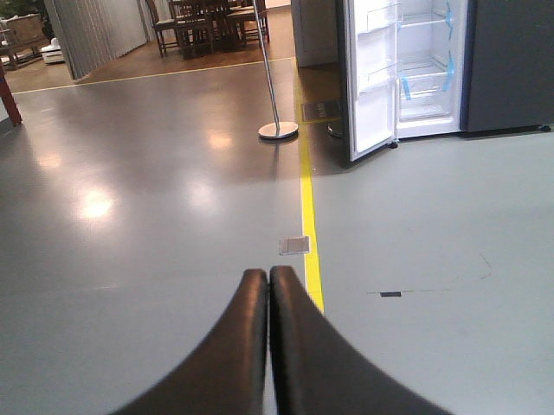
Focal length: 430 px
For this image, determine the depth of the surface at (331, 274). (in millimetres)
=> Around 1543mm.
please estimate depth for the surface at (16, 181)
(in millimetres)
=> Around 2689mm.
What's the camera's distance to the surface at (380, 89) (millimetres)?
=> Around 2127mm.
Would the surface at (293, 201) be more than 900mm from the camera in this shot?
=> Yes.
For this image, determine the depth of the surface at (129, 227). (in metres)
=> Around 2.045m.
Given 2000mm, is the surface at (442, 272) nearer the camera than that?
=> Yes.
